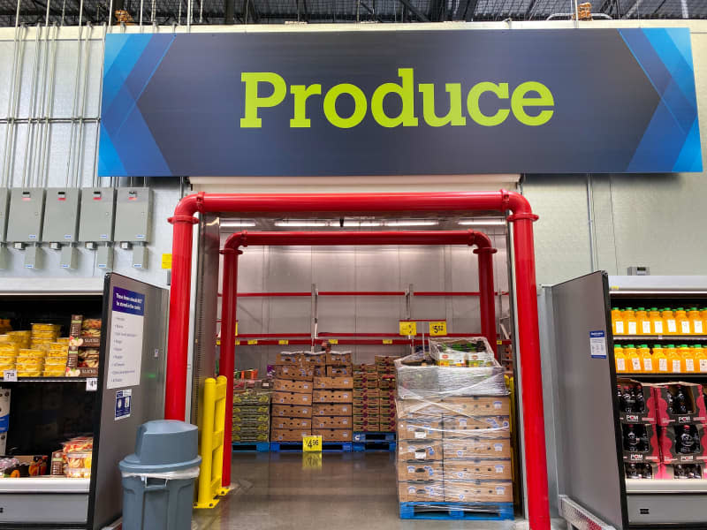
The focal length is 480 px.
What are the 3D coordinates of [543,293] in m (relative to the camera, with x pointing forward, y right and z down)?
(4.94, 1.96, 0.30)

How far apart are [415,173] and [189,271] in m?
2.57

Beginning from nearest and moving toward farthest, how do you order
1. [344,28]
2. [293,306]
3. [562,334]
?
[562,334]
[344,28]
[293,306]

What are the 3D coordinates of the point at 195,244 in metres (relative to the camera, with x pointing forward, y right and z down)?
(5.27, -1.75, -0.23)

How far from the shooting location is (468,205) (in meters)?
4.71

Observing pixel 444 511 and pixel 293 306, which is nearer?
pixel 444 511

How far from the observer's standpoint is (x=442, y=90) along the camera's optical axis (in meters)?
5.29

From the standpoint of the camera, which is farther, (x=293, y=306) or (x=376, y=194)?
(x=293, y=306)

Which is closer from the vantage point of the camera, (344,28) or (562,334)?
(562,334)

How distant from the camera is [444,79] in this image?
17.4 ft

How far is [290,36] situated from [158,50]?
4.85ft

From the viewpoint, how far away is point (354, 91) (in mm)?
5324

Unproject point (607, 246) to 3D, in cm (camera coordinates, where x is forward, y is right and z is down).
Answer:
(520, 277, -20)

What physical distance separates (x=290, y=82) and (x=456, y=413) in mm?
4054

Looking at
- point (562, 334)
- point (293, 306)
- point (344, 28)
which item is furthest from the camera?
point (293, 306)

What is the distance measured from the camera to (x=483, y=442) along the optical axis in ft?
16.4

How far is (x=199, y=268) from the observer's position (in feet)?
17.5

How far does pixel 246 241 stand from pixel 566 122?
163 inches

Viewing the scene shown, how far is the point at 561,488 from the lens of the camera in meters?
4.66

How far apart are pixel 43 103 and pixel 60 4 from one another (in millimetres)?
7828

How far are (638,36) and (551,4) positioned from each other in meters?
6.27

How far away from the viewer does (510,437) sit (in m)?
5.16

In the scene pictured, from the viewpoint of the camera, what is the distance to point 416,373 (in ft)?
17.0
